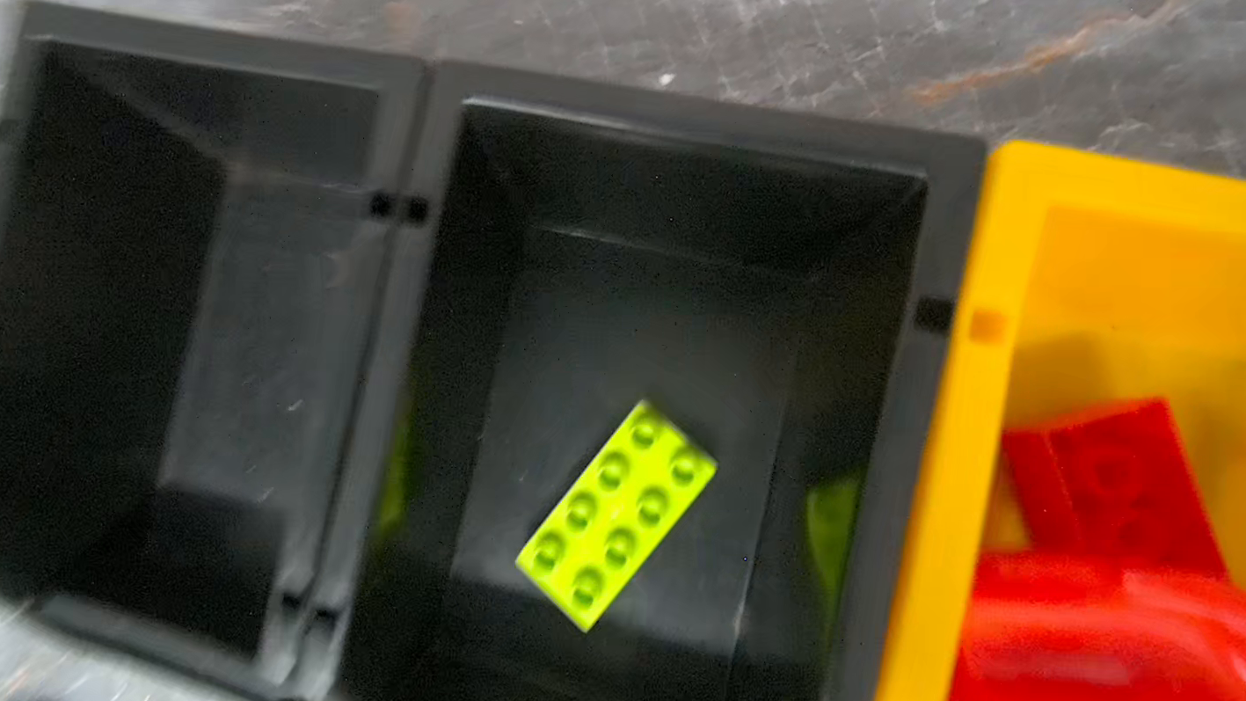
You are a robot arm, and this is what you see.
Give me a length estimate for the green lego. A rough figure will do. 64 mm
Can I get the width of the green lego? A rough figure will do. 32 mm
Give me the direct distance from the green lego at (617, 516) to the yellow bin at (1198, 276). A rough figure will do. 145 mm
